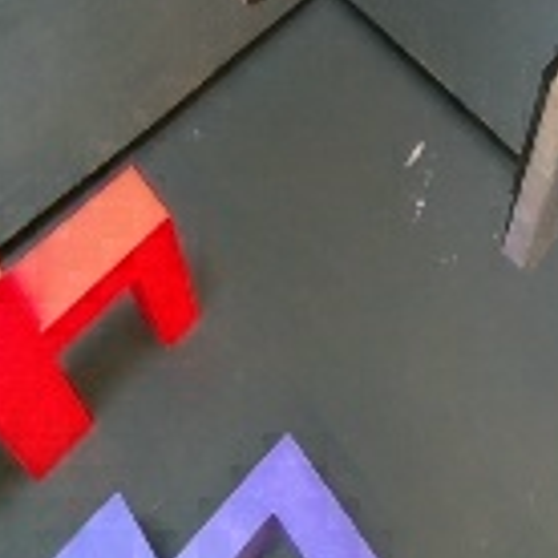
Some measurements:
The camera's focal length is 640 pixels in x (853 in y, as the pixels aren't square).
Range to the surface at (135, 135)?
about 15.0 in
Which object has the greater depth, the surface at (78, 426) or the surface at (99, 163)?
the surface at (99, 163)
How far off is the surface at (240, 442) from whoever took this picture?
about 12.1 in
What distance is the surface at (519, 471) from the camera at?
about 11.3 in
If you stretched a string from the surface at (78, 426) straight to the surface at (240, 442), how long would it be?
about 3.0 in
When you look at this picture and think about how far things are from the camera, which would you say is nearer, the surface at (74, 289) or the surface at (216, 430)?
the surface at (74, 289)
